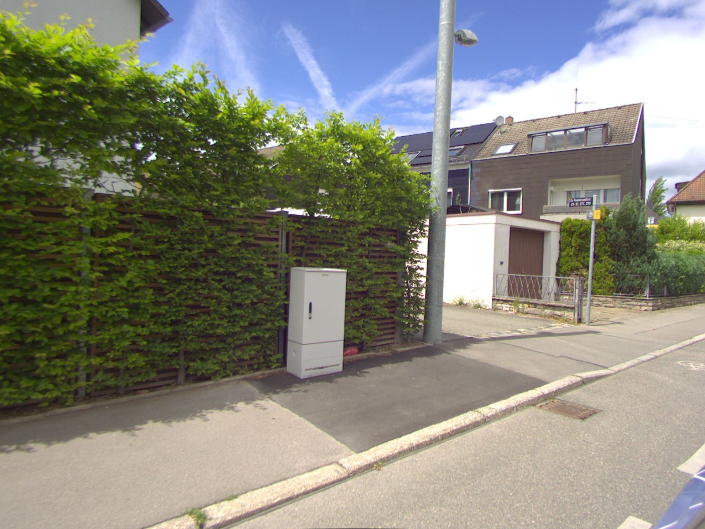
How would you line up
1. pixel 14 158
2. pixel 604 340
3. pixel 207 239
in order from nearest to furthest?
pixel 14 158 → pixel 207 239 → pixel 604 340

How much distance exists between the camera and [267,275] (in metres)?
4.95

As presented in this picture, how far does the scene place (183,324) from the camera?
14.8 ft

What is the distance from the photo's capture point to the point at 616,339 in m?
8.46

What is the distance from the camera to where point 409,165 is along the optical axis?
6304 millimetres

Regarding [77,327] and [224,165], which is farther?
[224,165]

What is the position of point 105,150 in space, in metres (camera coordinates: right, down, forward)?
(-2.11, -0.94, 3.75)

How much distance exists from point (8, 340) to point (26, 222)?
3.02 feet

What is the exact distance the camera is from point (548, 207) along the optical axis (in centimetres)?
2220

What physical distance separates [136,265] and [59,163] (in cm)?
106

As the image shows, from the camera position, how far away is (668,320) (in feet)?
37.3

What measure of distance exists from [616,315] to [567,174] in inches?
504

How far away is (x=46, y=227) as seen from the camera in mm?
3625

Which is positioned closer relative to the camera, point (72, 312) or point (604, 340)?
point (72, 312)

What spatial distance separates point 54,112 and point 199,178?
4.22 ft

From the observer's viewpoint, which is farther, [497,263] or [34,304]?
[497,263]

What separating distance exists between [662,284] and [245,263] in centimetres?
1420

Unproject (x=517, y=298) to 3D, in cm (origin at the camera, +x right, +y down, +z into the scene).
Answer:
(440, 86, 1161)

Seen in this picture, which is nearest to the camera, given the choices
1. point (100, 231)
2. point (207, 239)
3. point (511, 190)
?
point (100, 231)

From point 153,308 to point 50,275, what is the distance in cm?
88

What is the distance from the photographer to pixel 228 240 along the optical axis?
4650 millimetres

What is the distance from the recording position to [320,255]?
576cm

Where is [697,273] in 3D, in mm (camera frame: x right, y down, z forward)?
(12584, 310, 15832)
